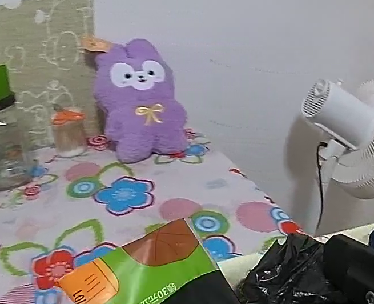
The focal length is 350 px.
Find out if the black bag at (290, 289) is farther than 0.3m from the camera
(1) No (2) Yes
Answer: (1) No
How much distance separates the camera from the small orange-lidded jar at (69, 131)?
(1) 1.115m (2) 0.564m
Answer: (2) 0.564m
Compare the depth of the spot at (38, 286) and the purple plush bunny at (138, 100). Which is farther?
(1) the purple plush bunny at (138, 100) (2) the spot at (38, 286)
Answer: (1) the purple plush bunny at (138, 100)
The spot at (52, 268) — depth?
(1) 0.219m (2) 0.139m (3) 0.088m (4) 0.344m
Answer: (4) 0.344m
